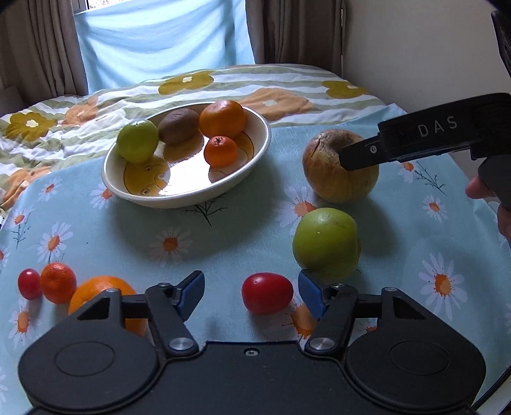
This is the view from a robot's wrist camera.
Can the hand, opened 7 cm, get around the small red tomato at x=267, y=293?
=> yes
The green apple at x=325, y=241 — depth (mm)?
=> 133 mm
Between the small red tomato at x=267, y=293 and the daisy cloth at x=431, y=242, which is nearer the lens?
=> the small red tomato
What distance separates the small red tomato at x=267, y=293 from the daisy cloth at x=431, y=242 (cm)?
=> 17.9 cm
